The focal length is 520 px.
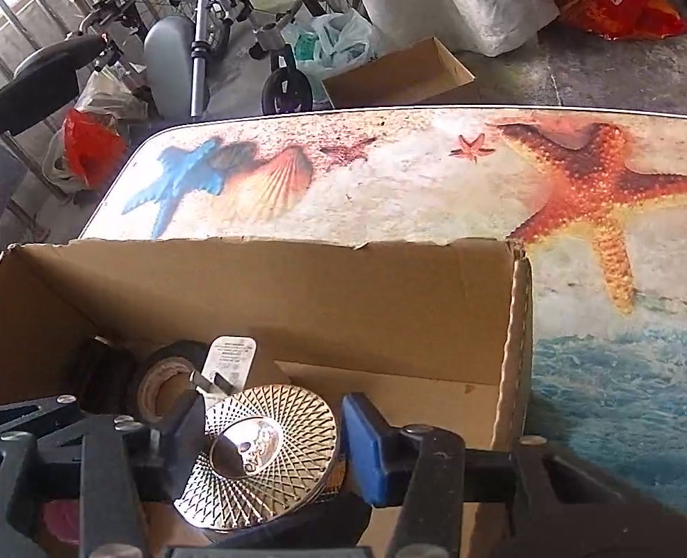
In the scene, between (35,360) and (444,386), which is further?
(35,360)

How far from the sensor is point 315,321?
10.16 inches

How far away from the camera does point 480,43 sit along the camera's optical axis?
1.126 m

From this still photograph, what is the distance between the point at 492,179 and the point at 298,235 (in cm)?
14.5

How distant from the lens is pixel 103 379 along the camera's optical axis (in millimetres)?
332

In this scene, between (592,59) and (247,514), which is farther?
(592,59)

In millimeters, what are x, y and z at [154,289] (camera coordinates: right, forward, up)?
(-107, 280, -6)

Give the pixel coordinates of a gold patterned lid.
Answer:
[263, 449]

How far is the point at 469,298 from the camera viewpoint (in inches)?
8.08

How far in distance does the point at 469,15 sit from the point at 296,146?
0.860m

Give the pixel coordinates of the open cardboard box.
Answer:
[263, 290]

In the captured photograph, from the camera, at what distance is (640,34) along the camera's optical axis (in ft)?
3.396

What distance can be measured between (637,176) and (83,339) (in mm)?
412

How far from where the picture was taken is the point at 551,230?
0.312m

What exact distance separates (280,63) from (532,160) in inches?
39.12

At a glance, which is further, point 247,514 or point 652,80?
point 652,80

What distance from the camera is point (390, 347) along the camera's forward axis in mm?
259

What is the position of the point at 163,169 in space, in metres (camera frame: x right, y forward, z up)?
(-0.177, 0.486, 0.110)

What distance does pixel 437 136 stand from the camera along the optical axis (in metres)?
0.387

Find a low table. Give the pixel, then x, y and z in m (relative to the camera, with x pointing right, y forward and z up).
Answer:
[645, 345], at (0.168, 0.250, -0.035)

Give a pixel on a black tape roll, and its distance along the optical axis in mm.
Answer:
(162, 374), 318 mm

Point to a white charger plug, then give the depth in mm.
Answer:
(231,363), 261 mm

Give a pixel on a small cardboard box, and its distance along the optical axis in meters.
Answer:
(402, 71), 1.167 meters
